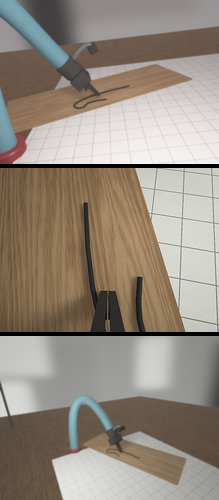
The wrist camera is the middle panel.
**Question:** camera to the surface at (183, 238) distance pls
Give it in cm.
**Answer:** 17.4 cm.

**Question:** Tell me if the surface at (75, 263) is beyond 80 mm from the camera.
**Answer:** Yes.

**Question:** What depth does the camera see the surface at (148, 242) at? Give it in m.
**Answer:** 0.172 m.

